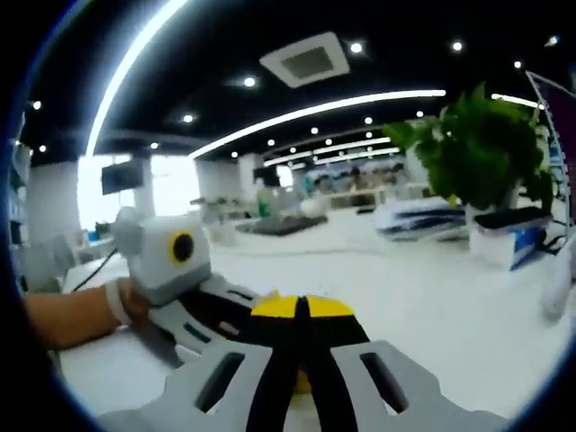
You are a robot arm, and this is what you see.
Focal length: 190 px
d(pixel (407, 130), pixel (203, 135)) (metres): 4.83
viewer distance to pixel (297, 149) (metres): 5.29
nearest to cam (pixel (149, 271)|pixel (203, 135)): pixel (149, 271)
depth to pixel (337, 159) (metres): 5.05
depth to pixel (188, 139) (metres): 3.74
